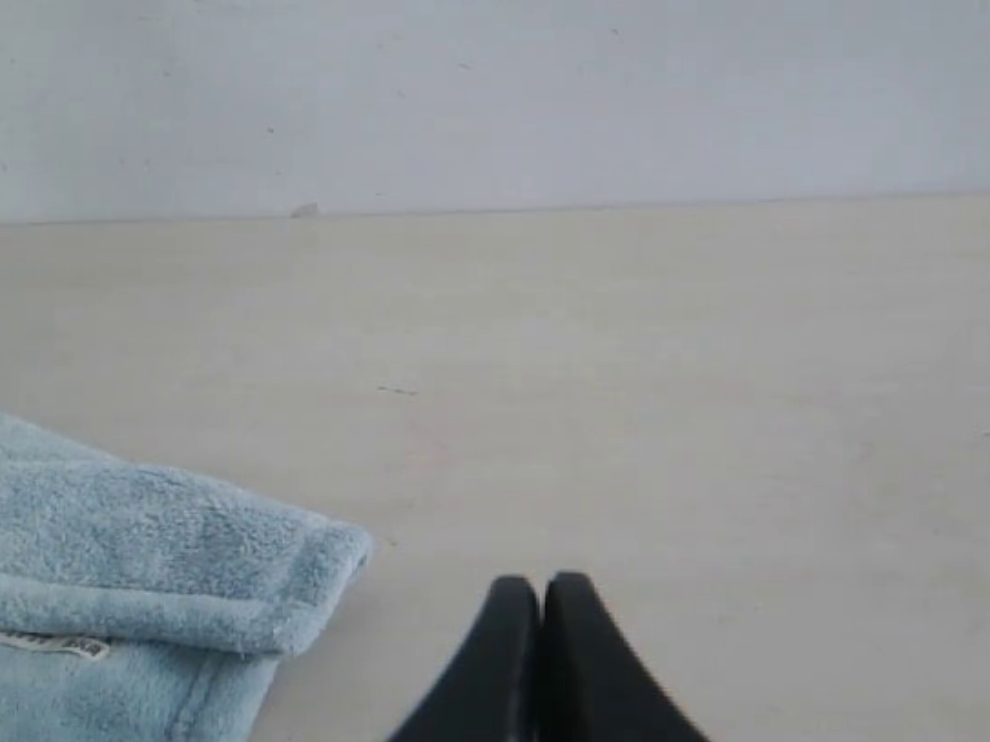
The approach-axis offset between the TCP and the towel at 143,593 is 19 centimeters.
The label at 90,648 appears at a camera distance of 32 centimeters.
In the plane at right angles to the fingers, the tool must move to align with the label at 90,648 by 16 centimeters left and 12 centimeters down.
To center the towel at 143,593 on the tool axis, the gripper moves 14 centimeters left and 11 centimeters down.
